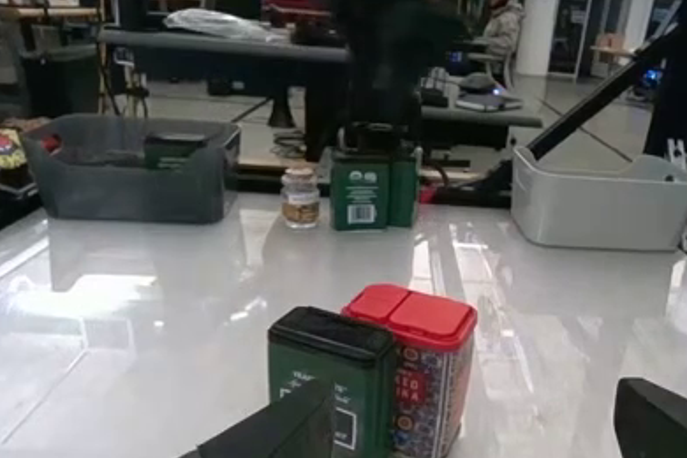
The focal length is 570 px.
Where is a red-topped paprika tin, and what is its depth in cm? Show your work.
Location: (430, 321)
Opposite edges: (392, 432), (415, 293)
Apparent size = √((415 - 392)² + (432 - 293)²) = 141 px
Real size ≈ 7.5 cm
Depth = focal length · real size / apparent size = 570 · 7.5 / 141 = 30.3 cm
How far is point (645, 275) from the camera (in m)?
0.593
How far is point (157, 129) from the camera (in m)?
0.636
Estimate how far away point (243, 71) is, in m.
1.049
